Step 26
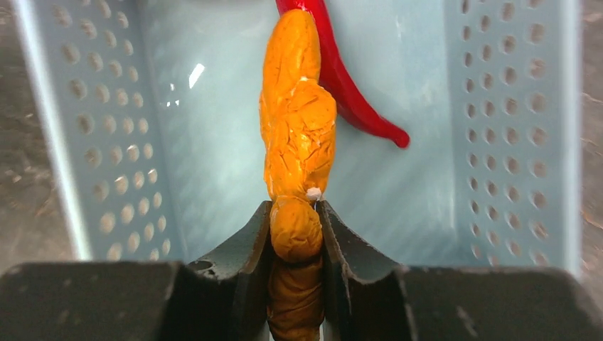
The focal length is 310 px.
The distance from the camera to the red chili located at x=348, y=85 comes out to 17.8 centimeters.
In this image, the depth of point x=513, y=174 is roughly 15.5 centimeters.
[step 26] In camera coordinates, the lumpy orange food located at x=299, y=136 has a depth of 11.5 centimeters.
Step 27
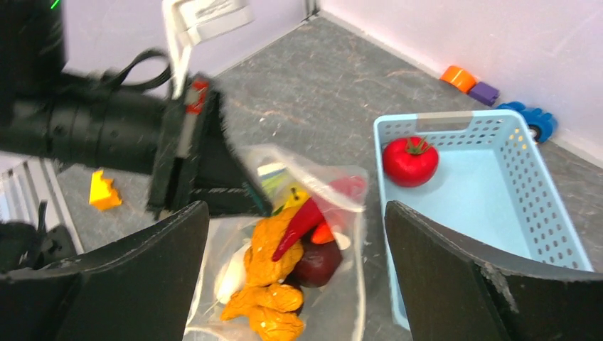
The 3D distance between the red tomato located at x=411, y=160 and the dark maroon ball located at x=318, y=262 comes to 22.1 centimeters.
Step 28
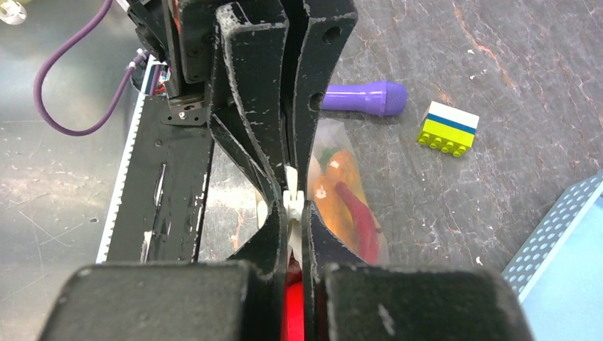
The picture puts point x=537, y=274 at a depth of 28.9 centimeters.
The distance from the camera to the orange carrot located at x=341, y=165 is 41.9 centimeters.
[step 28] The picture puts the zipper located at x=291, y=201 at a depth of 13.9 centimeters.
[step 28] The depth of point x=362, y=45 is 48.5 centimeters.
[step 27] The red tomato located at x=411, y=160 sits 44.4 centimeters from the camera.
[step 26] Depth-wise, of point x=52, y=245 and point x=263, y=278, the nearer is point x=263, y=278.
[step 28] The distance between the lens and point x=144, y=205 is 41.2 centimeters.
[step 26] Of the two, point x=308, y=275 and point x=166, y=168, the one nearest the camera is point x=308, y=275.
